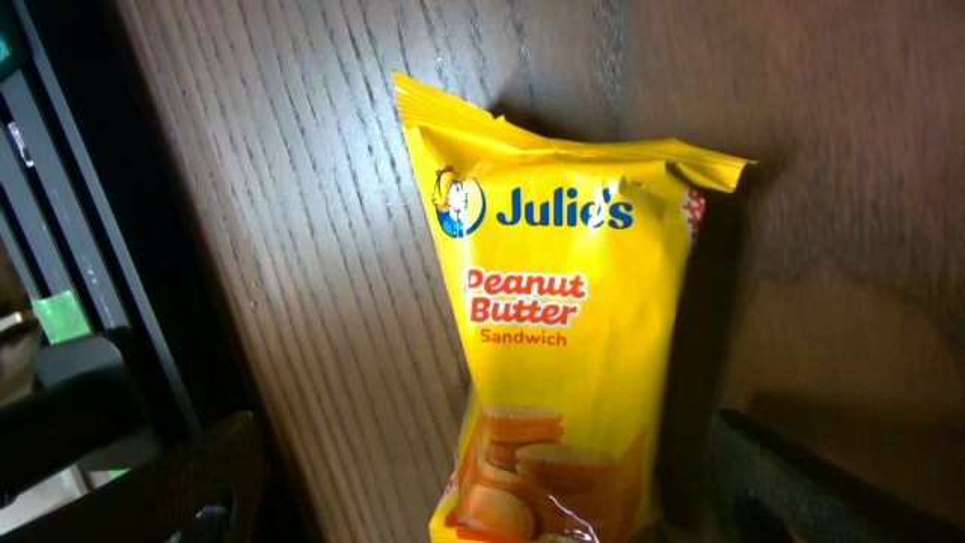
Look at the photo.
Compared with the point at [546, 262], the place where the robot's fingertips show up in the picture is lower.
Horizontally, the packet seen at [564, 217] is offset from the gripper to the right.
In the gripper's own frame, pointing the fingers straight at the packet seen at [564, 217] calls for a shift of 0.6 in to the right and 1.7 in up.
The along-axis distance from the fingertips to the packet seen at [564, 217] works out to 0.4 in.
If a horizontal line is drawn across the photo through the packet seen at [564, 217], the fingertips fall below it.
